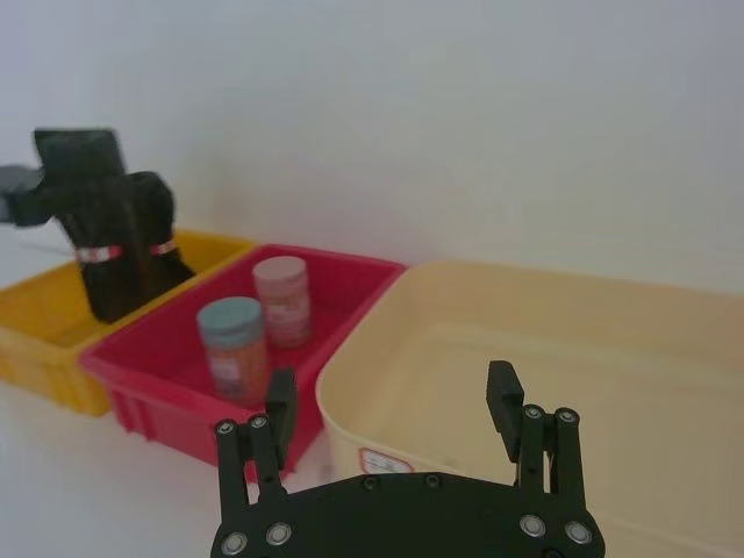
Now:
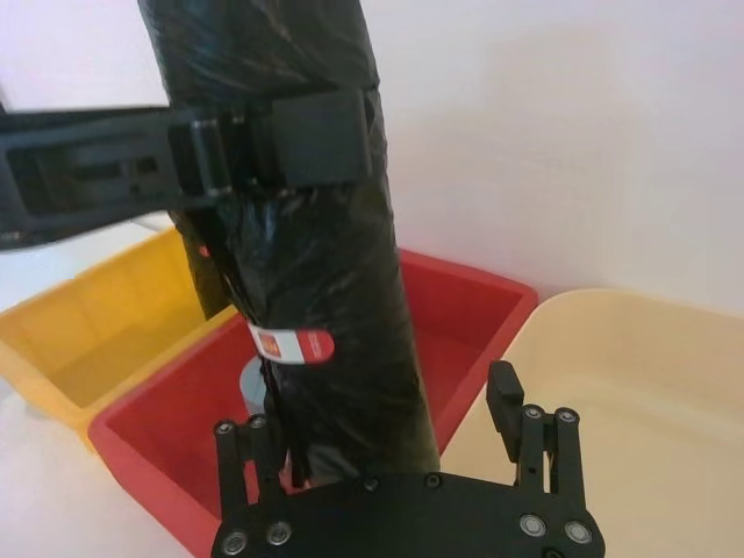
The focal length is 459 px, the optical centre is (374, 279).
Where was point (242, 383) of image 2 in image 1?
[202, 318]
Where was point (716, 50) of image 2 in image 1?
[486, 108]
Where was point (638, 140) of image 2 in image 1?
[456, 159]
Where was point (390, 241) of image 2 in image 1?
moved
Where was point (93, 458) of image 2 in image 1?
[61, 411]
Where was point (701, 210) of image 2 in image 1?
[496, 201]
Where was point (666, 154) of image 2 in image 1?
[472, 167]
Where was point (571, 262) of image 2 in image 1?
[428, 245]
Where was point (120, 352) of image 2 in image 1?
[70, 343]
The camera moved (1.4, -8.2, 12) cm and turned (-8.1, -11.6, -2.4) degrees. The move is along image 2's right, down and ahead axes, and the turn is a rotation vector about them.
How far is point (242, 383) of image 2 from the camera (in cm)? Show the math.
In image 1: (202, 318)
Lens distortion: small
Corrected for the turn = (202, 318) rotated by (8.1, 11.6, 2.4) degrees = (302, 247)
Disparity in y = 247 - 383 = -136 px
Pixels from centre = 247 - 279 = -32 px
Depth = (focal length × move down - pixels from centre × move ahead) / disparity = (459 × (-8.2) - (-32) × 12) / (-136) = (-3763.8 - (-384)) / (-136) = -3379.8 / (-136) = 24.9 cm
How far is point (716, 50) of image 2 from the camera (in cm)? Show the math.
In image 1: (486, 108)
Lens distortion: small
Corrected for the turn = (486, 108) rotated by (8.1, 11.6, 2.4) degrees = (613, 20)
Disparity in x = 613 - 716 = -103 px
Pixels from centre = 613 - 374 = 239 px
Depth = (focal length × move right - pixels from centre × move ahead) / disparity = (459 × 1.4 - 239 × 12) / (-103) = (642.6 - 2868) / (-103) = -2225.4 / (-103) = 21.6 cm
